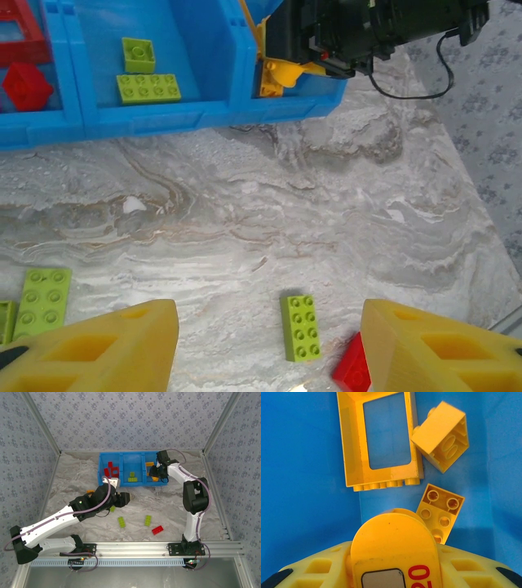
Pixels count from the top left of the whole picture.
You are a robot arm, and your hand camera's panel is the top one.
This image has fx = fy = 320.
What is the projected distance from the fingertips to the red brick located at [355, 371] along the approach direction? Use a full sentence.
The red brick located at [355, 371] lies ahead of the gripper tips, along the gripper axis, by 6 inches.
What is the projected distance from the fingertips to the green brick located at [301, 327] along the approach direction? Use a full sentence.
The green brick located at [301, 327] lies ahead of the gripper tips, along the gripper axis, by 7 inches.
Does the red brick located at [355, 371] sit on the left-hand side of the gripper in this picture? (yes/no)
no
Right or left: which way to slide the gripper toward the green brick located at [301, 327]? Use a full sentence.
Aligning the TCP with the green brick located at [301, 327] requires a shift to the right.
